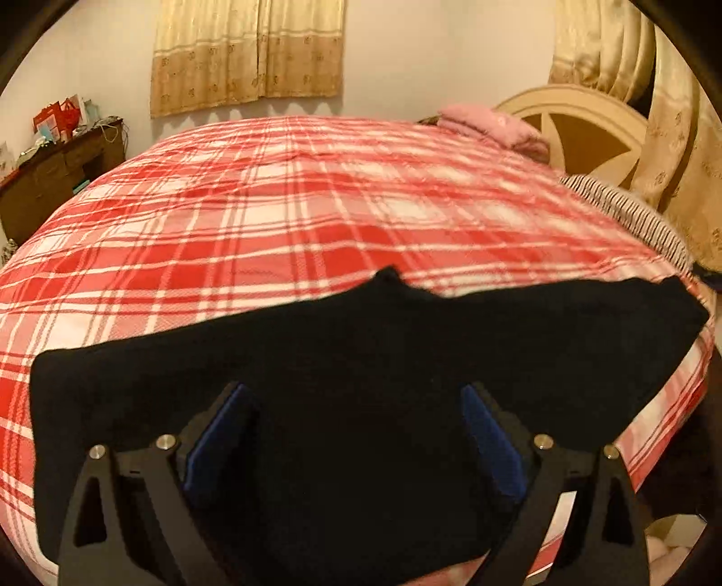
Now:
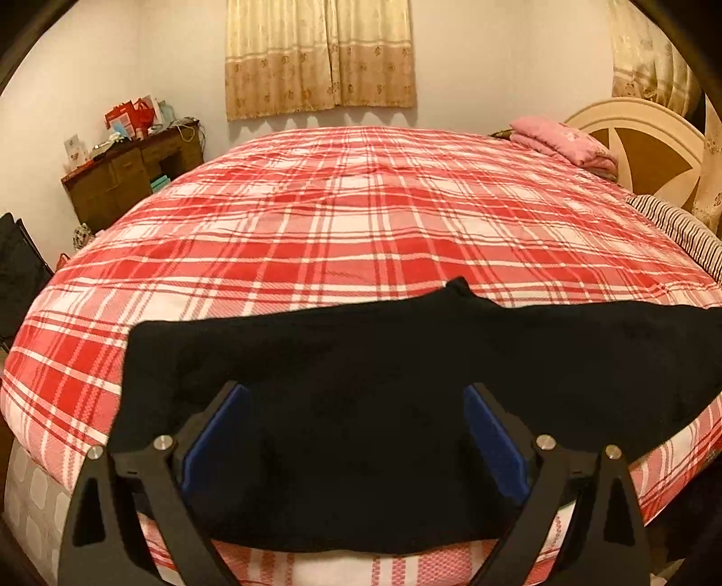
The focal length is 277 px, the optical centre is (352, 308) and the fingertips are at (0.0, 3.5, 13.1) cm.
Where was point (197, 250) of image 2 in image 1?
[102, 259]
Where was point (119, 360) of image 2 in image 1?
[29, 400]
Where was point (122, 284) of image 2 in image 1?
[30, 307]
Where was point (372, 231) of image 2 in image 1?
[288, 221]
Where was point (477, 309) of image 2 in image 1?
[419, 301]
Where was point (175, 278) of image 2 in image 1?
[79, 294]
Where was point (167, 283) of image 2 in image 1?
[71, 301]
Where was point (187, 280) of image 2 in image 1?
[90, 296]
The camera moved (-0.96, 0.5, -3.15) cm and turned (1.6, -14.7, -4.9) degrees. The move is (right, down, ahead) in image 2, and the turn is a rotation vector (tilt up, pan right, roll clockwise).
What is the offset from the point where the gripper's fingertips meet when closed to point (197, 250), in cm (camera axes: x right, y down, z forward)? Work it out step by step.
Same point in image 1: (102, 259)
Lens distortion: too large to triangulate
Depth by eye ≈ 27.3 cm
Right of the camera ≈ -17.4 cm
Down from the camera ≈ -6.5 cm
Offset = (right, down, depth) − fingertips = (-17.4, -6.5, 27.3) − (0.0, 3.5, 13.1) = (-17.4, -10.0, 14.2) cm
Would the fingertips close on that exact spot? no
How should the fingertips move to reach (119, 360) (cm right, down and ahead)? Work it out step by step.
Same point in image 1: (29, 400)
Lens distortion: too large to triangulate
Depth by eye ≈ 16.0 cm
Right of the camera ≈ -18.5 cm
Down from the camera ≈ 4.2 cm
Offset = (right, down, depth) − fingertips = (-18.5, 4.2, 16.0) − (0.0, 3.5, 13.1) = (-18.5, 0.7, 2.9) cm
Would the fingertips close on that exact spot? no
